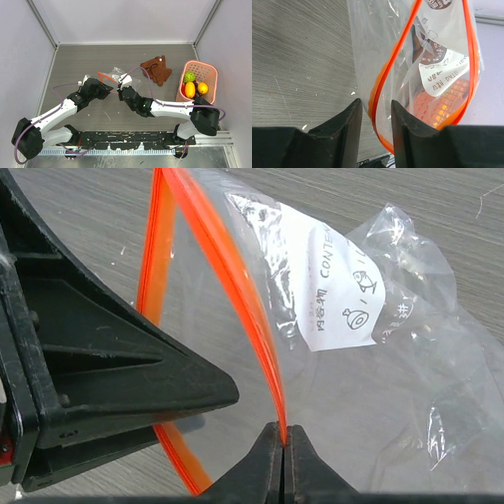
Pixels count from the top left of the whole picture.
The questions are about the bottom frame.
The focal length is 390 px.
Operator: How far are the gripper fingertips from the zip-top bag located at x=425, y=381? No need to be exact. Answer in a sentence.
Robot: That's about 193 mm.
